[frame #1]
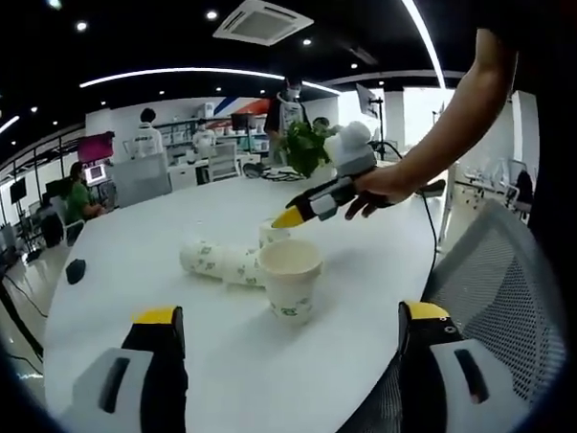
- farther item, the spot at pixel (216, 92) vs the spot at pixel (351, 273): the spot at pixel (216, 92)
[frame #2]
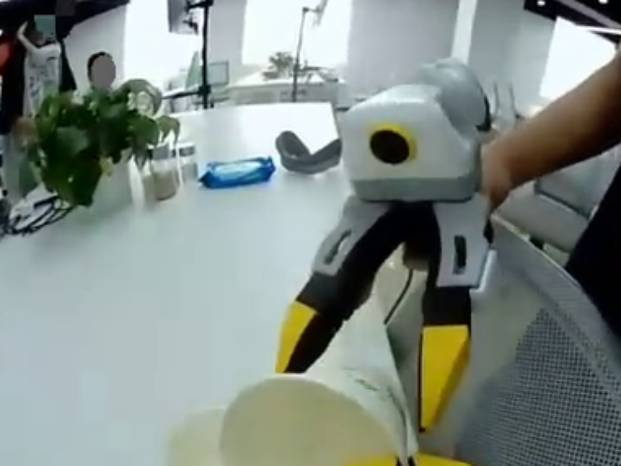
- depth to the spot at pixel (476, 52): 159.5 inches
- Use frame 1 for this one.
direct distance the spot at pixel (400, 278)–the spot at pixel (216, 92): 246.2 inches
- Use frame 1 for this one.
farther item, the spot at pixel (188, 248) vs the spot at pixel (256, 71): the spot at pixel (256, 71)
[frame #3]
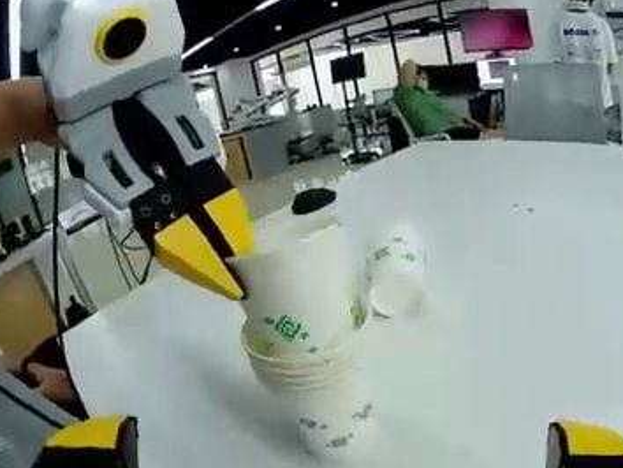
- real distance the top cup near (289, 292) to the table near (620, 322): 12.1 inches
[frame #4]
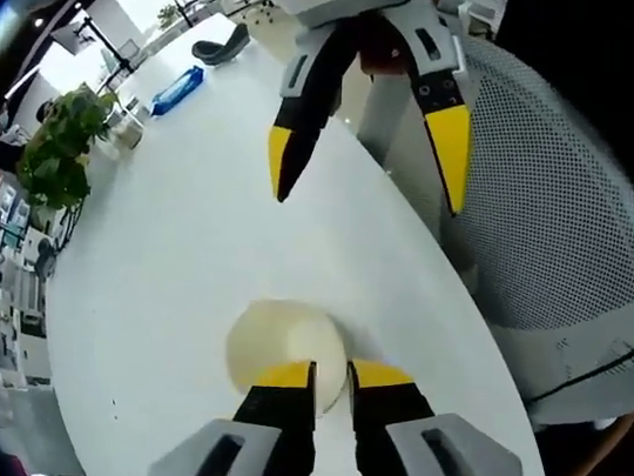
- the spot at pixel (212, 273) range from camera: 11.7 inches
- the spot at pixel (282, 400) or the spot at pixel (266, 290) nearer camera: the spot at pixel (282, 400)
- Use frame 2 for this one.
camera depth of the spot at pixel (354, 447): 3.6 inches
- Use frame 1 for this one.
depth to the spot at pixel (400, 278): 11.9 inches
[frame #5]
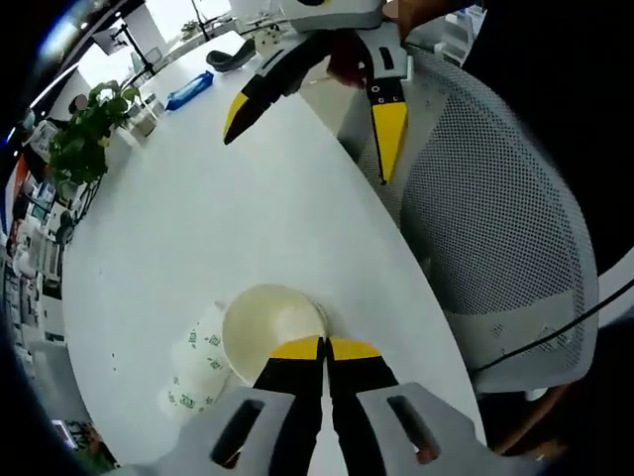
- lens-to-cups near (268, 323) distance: 5.0 inches
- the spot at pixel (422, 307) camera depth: 8.4 inches
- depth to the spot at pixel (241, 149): 12.7 inches
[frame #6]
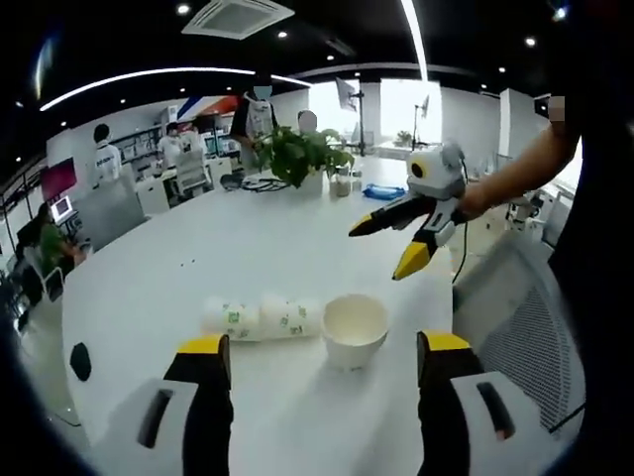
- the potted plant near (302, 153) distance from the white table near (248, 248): 16.1 inches
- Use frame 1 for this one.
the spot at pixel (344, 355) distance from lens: 7.4 inches
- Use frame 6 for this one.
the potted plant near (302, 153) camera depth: 28.9 inches
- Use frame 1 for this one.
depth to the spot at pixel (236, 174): 125.9 inches
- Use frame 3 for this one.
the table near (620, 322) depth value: 9.7 inches
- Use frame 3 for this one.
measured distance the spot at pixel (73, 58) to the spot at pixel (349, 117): 202.4 inches
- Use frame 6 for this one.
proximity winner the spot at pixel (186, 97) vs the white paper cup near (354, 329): the white paper cup near (354, 329)
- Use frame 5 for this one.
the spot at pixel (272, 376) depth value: 2.6 inches
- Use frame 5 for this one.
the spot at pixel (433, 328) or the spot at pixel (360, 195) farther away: the spot at pixel (360, 195)
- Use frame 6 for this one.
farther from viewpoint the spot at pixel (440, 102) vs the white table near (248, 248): the spot at pixel (440, 102)
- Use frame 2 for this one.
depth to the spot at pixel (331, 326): 7.7 inches
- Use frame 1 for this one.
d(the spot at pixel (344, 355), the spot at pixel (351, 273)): 6.5 inches
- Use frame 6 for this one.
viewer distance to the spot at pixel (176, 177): 92.1 inches
